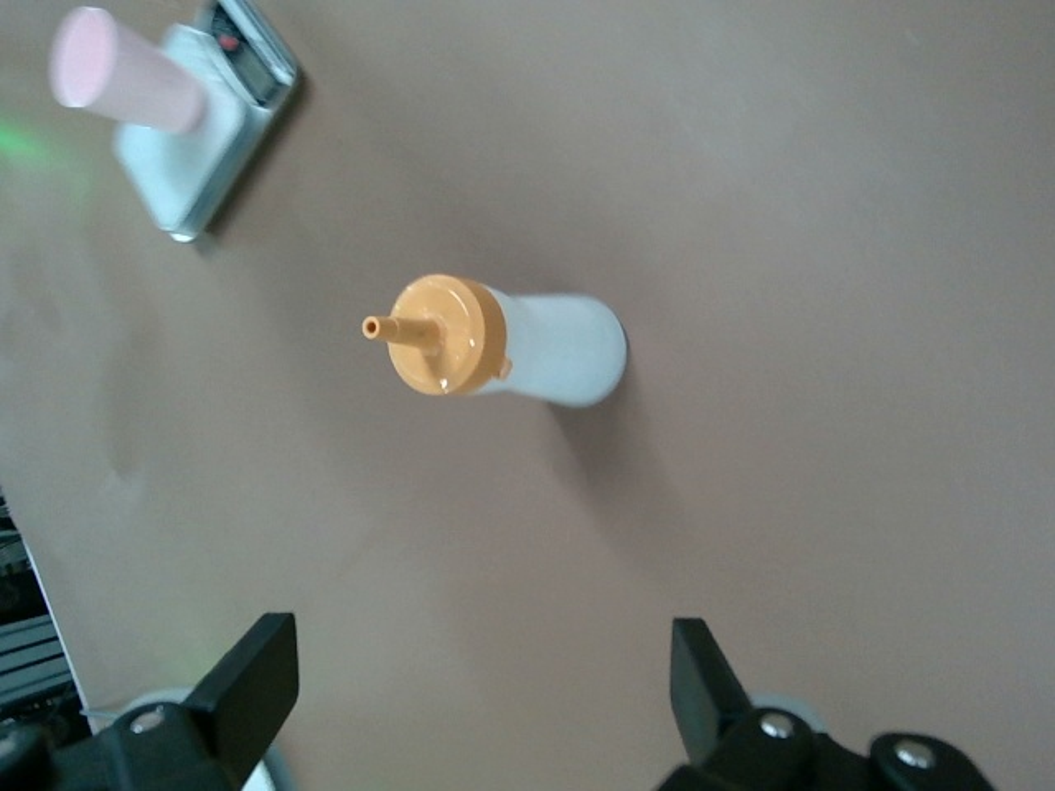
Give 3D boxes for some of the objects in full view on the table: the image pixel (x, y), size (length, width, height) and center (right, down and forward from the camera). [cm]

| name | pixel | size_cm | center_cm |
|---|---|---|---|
| white squeeze bottle | [445, 335] | [5.7, 5.5, 18.2] | [-0.1, -2.7, 33.5] |

